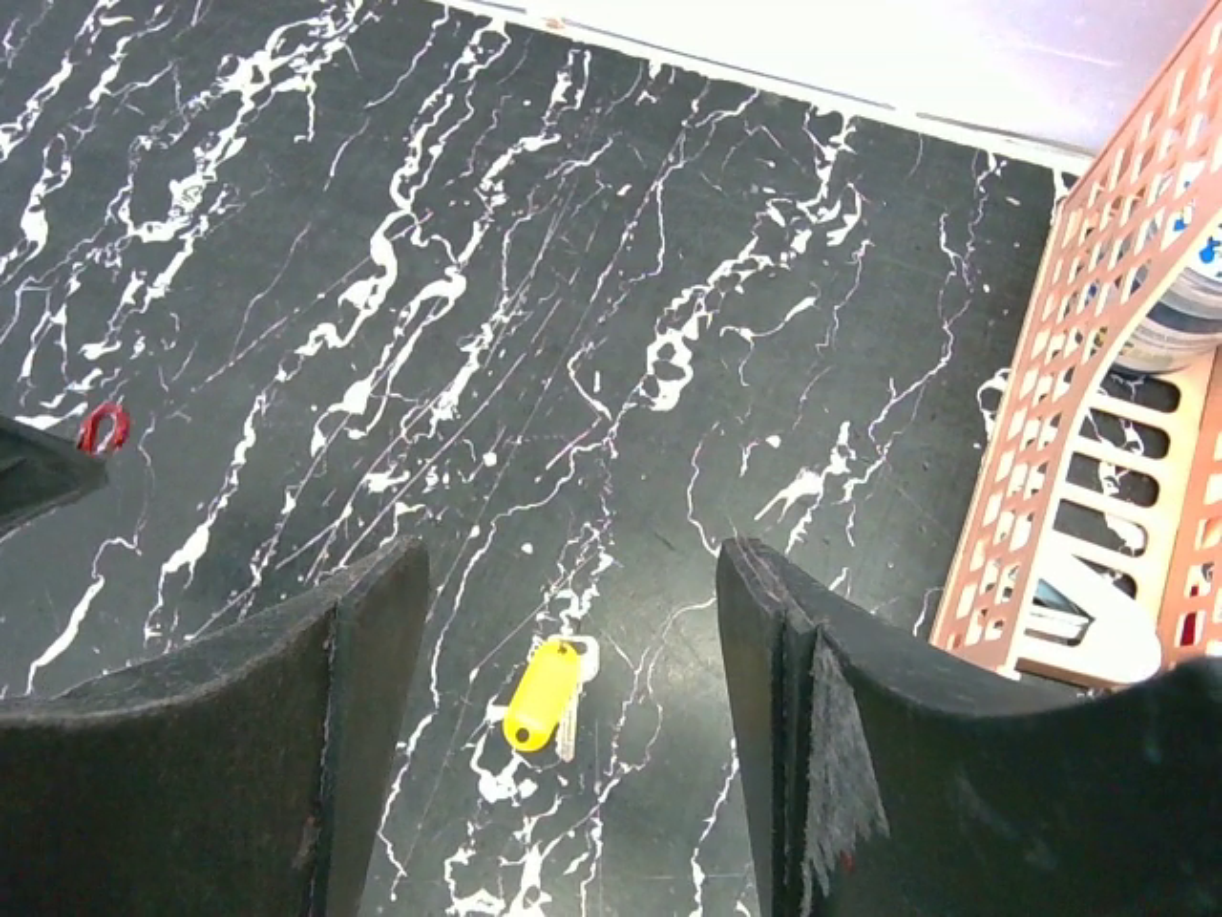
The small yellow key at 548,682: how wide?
22mm

